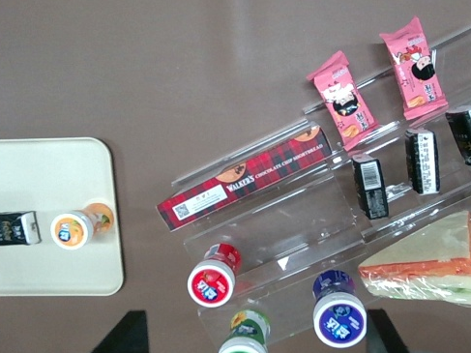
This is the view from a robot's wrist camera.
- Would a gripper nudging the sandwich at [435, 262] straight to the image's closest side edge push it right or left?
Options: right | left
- right
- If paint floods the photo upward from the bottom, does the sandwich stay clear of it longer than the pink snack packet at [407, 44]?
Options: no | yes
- no
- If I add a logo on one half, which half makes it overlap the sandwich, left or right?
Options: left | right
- right
